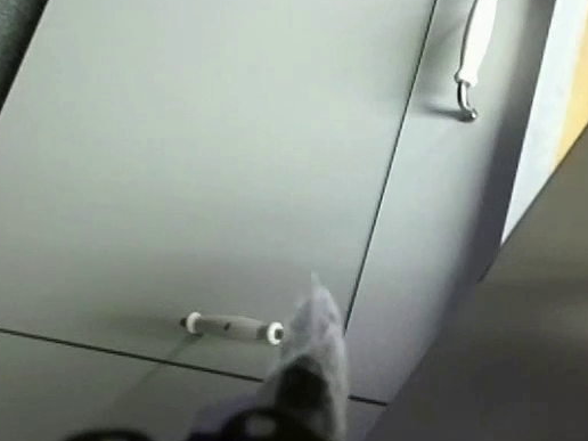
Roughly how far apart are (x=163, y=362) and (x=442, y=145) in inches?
10.68

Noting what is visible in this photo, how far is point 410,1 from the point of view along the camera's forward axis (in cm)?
67.9

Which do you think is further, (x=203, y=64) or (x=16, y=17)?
(x=16, y=17)

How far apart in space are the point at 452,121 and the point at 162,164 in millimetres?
279

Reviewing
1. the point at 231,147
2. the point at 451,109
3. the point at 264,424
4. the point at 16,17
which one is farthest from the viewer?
the point at 16,17

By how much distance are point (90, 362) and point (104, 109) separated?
0.266 m

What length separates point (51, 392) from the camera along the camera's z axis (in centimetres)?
71.1

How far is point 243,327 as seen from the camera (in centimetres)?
61.7

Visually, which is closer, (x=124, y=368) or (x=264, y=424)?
(x=264, y=424)

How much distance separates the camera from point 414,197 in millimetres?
593

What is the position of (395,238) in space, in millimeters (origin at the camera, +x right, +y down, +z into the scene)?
(72, 13, 586)

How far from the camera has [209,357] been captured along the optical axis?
0.636 m

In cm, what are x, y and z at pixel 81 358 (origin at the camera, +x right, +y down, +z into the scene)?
(-17.4, 11.5, 70.9)

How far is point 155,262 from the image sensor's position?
71.1 cm

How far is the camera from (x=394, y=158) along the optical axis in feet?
2.022

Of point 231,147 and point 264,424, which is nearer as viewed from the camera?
point 264,424

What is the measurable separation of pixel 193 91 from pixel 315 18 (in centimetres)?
13.1

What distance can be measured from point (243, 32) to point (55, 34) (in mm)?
277

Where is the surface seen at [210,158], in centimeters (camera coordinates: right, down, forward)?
(-7.0, -5.2, 72.8)

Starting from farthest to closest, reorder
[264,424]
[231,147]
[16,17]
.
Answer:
[16,17] > [231,147] > [264,424]

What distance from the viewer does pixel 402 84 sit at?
0.644 meters

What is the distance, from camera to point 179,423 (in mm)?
625

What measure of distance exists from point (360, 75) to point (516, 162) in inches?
6.70
